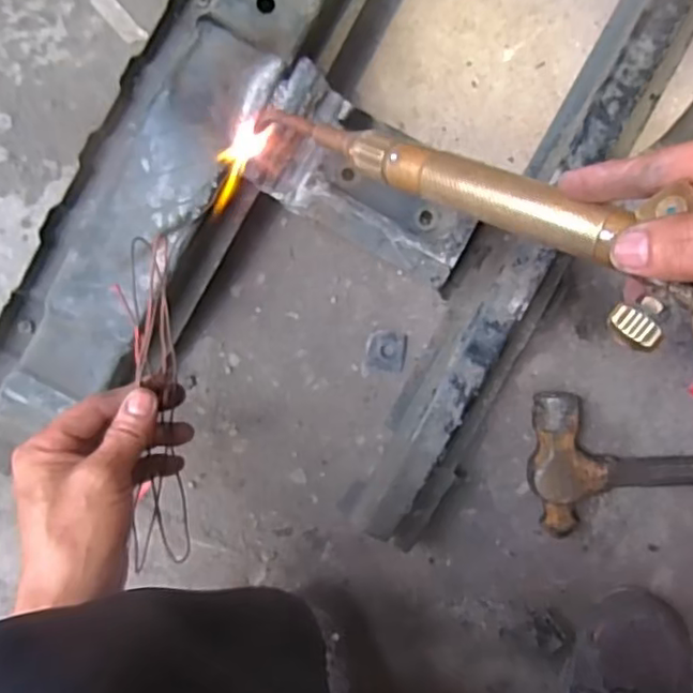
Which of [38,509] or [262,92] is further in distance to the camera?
[262,92]

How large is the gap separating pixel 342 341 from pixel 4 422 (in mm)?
268

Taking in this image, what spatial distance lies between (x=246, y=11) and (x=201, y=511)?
15.38 inches

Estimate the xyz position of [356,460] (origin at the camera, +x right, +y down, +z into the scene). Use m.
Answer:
(0.009, 0.097, 0.574)

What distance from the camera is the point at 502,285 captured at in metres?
0.52

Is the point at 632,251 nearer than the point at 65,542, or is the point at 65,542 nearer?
the point at 632,251

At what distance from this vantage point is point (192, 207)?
1.613ft

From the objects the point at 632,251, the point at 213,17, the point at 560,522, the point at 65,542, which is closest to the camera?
the point at 632,251

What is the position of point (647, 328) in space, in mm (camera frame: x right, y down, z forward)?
(124, -7, 270)

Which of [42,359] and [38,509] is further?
[42,359]

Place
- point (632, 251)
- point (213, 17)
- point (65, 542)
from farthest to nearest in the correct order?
point (213, 17) → point (65, 542) → point (632, 251)

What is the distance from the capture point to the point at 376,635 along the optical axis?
549 millimetres

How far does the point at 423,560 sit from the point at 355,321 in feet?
0.70

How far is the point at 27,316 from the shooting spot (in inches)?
21.37

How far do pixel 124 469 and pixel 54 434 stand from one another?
46 mm

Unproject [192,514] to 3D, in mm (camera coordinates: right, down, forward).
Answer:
(-128, 141, 569)

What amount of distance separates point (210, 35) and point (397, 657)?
1.639 ft

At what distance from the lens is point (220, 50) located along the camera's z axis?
1.599 ft

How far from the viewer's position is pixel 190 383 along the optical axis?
1.887 ft

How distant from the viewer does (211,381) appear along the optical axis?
579 millimetres

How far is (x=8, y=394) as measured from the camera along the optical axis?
507 millimetres

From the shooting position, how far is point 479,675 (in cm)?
55.8

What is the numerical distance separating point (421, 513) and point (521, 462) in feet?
0.36
